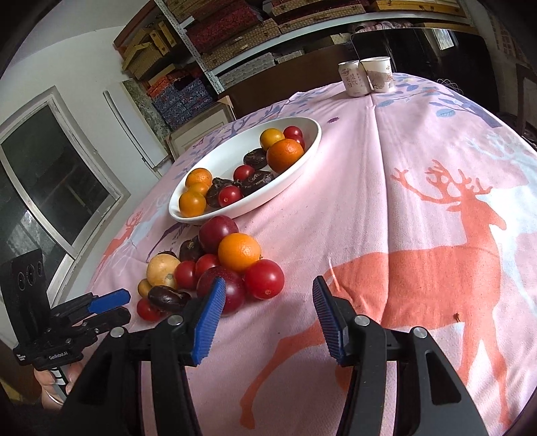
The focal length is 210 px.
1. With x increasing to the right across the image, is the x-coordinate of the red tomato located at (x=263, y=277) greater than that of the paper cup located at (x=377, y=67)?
No
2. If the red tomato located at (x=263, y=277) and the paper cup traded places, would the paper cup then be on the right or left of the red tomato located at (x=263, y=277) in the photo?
Left
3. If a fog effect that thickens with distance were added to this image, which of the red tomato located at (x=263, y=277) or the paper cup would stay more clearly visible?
The red tomato
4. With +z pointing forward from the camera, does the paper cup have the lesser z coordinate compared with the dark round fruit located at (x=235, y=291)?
No
